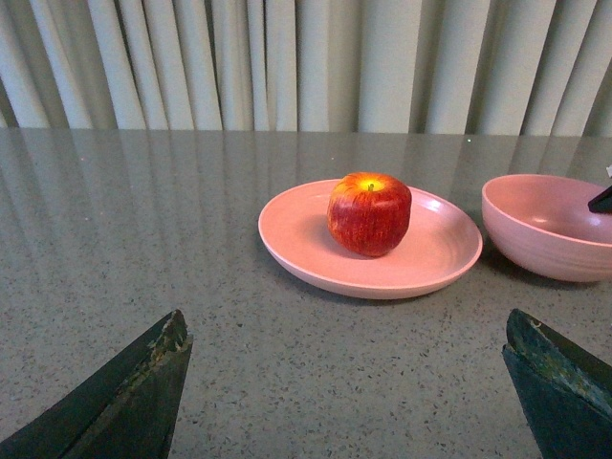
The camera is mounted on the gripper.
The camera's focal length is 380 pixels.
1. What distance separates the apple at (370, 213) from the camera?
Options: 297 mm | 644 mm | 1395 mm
297 mm
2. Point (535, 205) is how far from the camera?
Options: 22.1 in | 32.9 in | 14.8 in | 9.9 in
14.8 in
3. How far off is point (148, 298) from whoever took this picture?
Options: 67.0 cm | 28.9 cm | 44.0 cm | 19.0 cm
28.9 cm
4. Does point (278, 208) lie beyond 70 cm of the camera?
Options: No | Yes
No
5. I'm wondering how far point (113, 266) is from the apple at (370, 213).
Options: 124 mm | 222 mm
222 mm
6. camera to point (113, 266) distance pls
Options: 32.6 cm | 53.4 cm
32.6 cm
